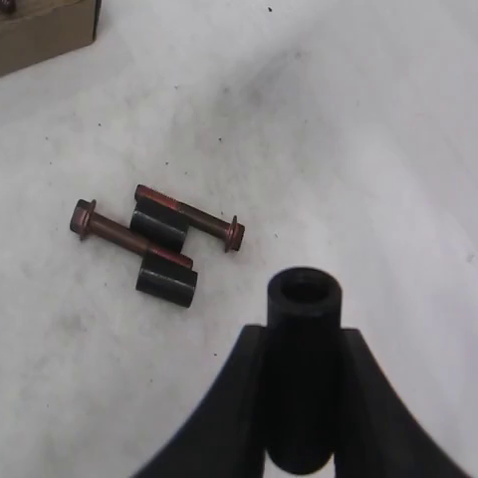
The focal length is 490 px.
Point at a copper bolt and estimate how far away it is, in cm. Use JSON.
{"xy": [231, 233], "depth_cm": 25.8}
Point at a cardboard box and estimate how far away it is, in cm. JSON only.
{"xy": [45, 29], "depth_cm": 24.5}
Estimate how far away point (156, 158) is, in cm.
27.9
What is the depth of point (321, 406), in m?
0.10
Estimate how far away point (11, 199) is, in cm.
23.8
